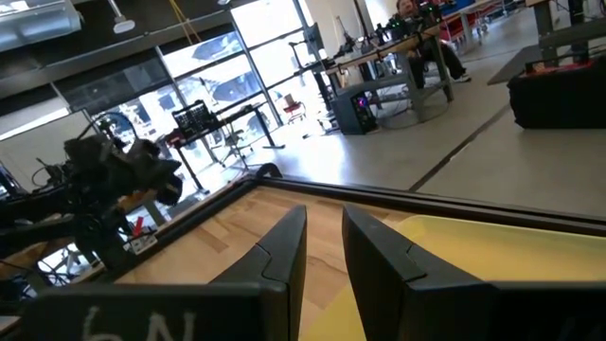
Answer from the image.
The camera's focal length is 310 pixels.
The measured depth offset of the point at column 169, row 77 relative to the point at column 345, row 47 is 3.5 ft.
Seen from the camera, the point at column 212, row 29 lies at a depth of 15.8 ft.
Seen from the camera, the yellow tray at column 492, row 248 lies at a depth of 1.0 ft.
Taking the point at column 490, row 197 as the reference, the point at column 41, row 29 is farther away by 6.7 ft.
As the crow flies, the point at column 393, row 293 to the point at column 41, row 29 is 17.2 ft.
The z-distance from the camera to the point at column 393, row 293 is 0.2 ft.
